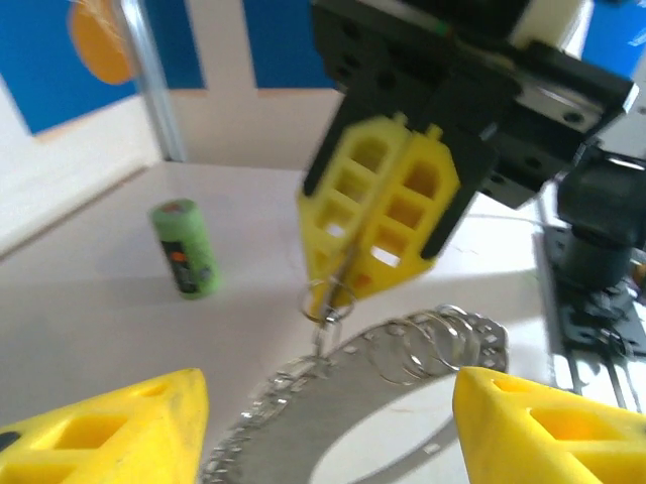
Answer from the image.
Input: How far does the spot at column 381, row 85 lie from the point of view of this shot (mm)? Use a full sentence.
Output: Looking through the camera, the spot at column 381, row 85 is about 126mm away.
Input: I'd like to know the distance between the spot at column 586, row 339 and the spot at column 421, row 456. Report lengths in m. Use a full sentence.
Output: The distance of the spot at column 586, row 339 from the spot at column 421, row 456 is about 0.194m.
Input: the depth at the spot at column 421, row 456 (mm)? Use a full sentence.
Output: From where the picture was taken, the spot at column 421, row 456 is about 293mm away.
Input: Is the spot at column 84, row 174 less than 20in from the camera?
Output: No
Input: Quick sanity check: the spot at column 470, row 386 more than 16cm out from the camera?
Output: No
